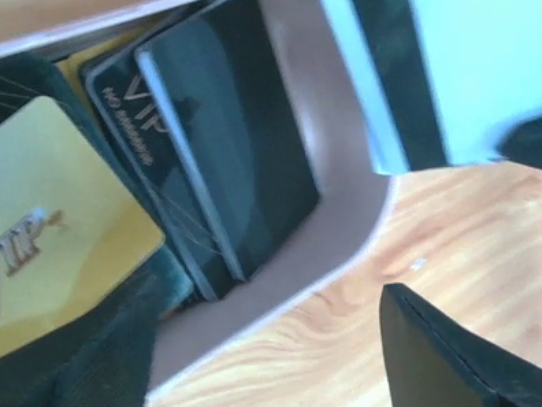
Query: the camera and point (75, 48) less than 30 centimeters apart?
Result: Yes
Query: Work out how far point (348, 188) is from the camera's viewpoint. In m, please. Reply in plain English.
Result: Seen from the camera, point (348, 188) lies at a depth of 0.23 meters.
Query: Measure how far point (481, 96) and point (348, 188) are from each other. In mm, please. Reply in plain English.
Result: Measured point to point, point (481, 96) and point (348, 188) are 79 millimeters apart.
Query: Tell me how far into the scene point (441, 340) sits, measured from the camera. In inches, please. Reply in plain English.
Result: From the viewpoint of this photo, point (441, 340) is 4 inches away.
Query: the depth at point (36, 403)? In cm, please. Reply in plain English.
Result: The distance from the camera to point (36, 403) is 7 centimeters.
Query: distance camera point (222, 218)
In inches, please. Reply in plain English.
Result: In this image, the depth of point (222, 218) is roughly 8 inches.
